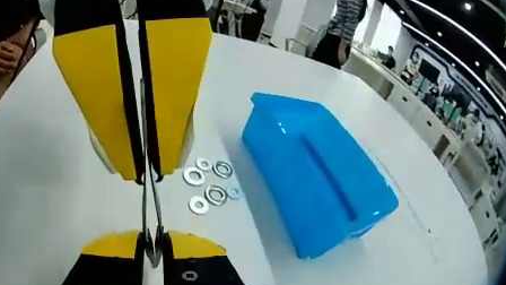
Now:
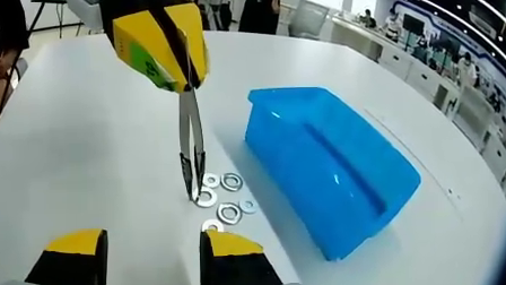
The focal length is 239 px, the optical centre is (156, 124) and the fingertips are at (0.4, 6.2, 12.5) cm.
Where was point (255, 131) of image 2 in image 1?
[252, 130]
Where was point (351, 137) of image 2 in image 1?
[340, 154]
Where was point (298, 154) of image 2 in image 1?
[287, 154]
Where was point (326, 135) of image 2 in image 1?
[317, 147]
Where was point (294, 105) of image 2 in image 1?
[292, 114]
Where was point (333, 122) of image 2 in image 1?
[326, 137]
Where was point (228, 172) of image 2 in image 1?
[221, 160]
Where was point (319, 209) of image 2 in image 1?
[297, 208]
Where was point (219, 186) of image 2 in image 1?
[211, 170]
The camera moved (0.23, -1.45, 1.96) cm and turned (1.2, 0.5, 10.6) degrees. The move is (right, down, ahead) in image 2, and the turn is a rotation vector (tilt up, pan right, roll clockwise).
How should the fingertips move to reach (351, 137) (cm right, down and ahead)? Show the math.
Same point in image 1: (340, 154)
Lens distortion: too large to triangulate
Estimated depth ≈ 19.2 cm
Right of the camera ≈ 20.9 cm
Down from the camera ≈ 1.4 cm
From the fingertips = (right, down, depth) − fingertips = (20.9, 1.4, 19.2) − (0.4, 6.2, 12.5) = (20.5, -4.8, 6.7) cm
Between the fingers? no
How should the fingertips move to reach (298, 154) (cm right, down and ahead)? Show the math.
Same point in image 1: (287, 154)
Lens distortion: too large to triangulate
Estimated depth ≈ 15.6 cm
Right of the camera ≈ 10.7 cm
Down from the camera ≈ 2.2 cm
From the fingertips = (right, down, depth) − fingertips = (10.7, 2.2, 15.6) − (0.4, 6.2, 12.5) = (10.3, -4.0, 3.1) cm
Between the fingers? no
